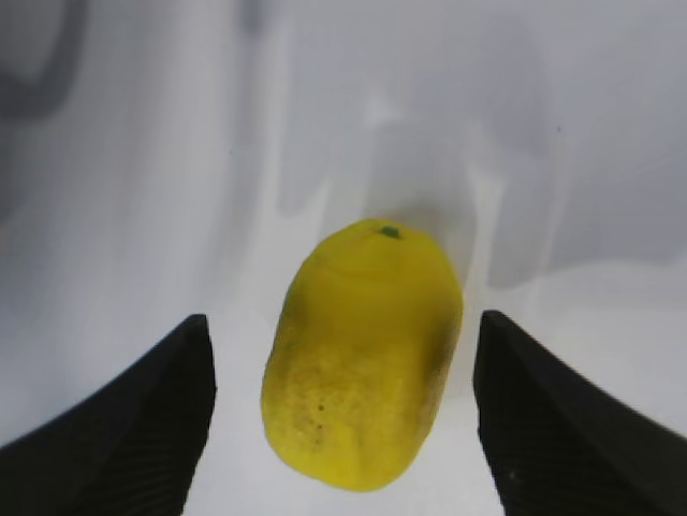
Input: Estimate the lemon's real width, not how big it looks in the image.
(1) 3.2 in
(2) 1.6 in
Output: (2) 1.6 in
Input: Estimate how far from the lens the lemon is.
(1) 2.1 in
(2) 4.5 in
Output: (2) 4.5 in
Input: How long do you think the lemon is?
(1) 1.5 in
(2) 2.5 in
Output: (2) 2.5 in
